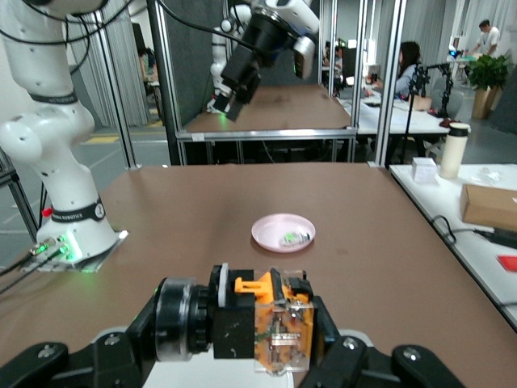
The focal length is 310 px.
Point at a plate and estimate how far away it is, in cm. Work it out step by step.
Pixel: (270, 230)
Opposite edges: (251, 233), (315, 233)
Span in pixels = 315 − 251 = 64 px
True span ≈ 18.2 cm
Depth = focal length × true span ÷ span in pixels = 310 × 18.2 ÷ 64 = 88.2 cm
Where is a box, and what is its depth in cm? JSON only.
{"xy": [489, 206], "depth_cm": 88.4}
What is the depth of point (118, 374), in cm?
8.9
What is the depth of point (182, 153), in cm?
206.0
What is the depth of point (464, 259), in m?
0.781
